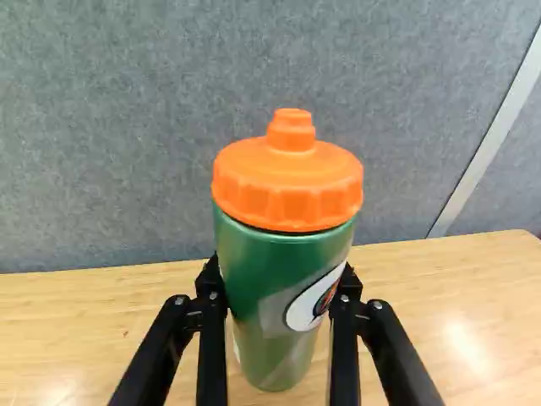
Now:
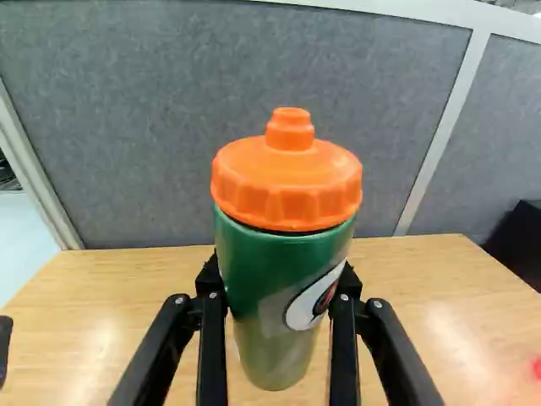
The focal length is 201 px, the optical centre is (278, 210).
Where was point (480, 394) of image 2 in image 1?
out of view
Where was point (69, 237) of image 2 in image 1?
out of view
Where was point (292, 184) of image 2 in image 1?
moved
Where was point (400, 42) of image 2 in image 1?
out of view
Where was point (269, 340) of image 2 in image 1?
moved
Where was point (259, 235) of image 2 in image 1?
moved
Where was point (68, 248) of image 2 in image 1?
out of view
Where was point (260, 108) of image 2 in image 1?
out of view
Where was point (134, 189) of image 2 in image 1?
out of view
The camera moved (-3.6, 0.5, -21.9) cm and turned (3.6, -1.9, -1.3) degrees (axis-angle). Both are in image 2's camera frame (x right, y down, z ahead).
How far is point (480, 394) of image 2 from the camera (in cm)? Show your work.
Same point in image 1: out of view, so can't triangulate
Depth ≈ 25.9 cm
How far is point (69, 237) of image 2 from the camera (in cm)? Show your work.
Same point in image 1: out of view, so can't triangulate
Depth ≈ 44.7 cm
